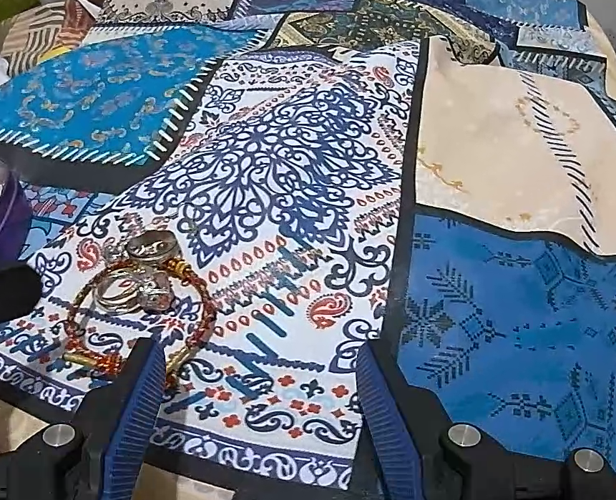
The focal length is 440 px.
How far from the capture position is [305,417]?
0.12 meters

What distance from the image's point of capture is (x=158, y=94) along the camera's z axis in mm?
312

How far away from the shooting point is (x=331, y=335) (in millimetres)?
156

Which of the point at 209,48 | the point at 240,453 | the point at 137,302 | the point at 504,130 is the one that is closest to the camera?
the point at 240,453

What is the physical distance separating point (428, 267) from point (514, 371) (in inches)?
2.17

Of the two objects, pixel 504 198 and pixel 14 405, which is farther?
pixel 504 198

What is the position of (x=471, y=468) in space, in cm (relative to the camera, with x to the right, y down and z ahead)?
(3.0, 3.9, 6.9)

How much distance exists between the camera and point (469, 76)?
31.2 cm

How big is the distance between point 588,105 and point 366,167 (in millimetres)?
236

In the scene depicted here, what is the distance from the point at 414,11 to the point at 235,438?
490 millimetres

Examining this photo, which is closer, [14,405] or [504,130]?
[14,405]

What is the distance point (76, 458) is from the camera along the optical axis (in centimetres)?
6.8

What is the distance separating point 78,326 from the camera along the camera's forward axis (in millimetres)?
153

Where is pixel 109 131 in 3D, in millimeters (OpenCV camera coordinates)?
(-148, -90, 301)

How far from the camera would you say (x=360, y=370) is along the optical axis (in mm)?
118

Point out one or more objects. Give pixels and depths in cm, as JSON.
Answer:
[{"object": "patchwork bedspread", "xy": [556, 327], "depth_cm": 15.4}]

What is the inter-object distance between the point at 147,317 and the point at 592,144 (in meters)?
0.30

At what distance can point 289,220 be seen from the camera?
189mm
